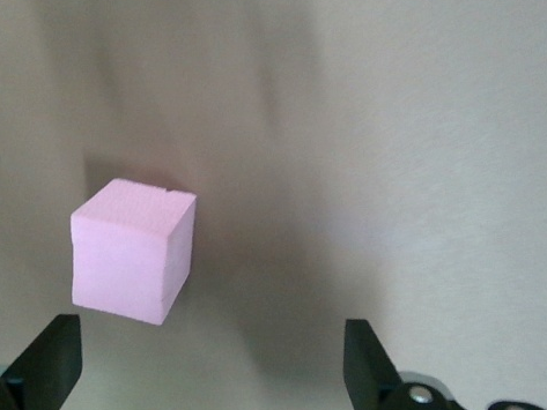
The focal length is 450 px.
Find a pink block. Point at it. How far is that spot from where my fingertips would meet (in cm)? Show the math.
Where the fingertips would meet: pixel (213, 341), depth ≈ 16.4 cm
Pink block: pixel (131, 233), depth ≈ 24.4 cm
Forward = object depth - fingertip depth = 24.4 - 16.4 = 8.0 cm
Right of the fingertips ≈ -5.0 cm
Down from the fingertips ≈ -2.9 cm
Distance = √(forward² + right² + down²) = √(8.0² + (-5.0)² + (-2.9)²) = 9.9 cm
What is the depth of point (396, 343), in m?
0.311
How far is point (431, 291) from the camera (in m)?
0.293
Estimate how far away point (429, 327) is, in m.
0.302
